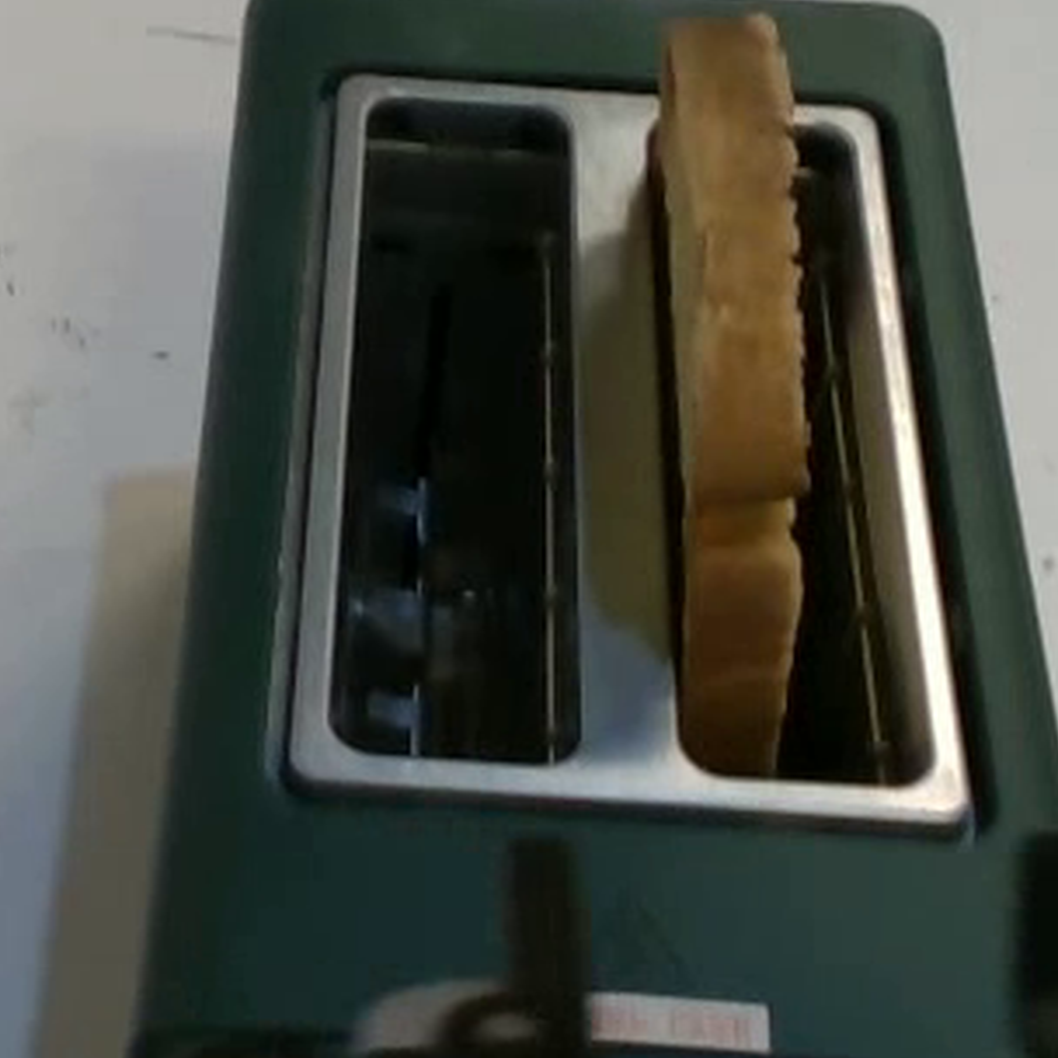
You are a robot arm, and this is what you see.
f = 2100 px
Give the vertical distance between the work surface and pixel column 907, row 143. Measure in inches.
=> 6.3 inches
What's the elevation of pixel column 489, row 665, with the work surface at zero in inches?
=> 3.0 inches
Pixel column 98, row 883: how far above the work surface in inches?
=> 0.0 inches
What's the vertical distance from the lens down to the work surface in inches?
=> 15.8 inches
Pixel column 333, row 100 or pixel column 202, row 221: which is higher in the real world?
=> pixel column 333, row 100
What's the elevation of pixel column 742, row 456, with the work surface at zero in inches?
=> 7.6 inches
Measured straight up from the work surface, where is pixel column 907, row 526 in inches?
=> 6.3 inches
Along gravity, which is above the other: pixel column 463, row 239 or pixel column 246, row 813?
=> pixel column 246, row 813
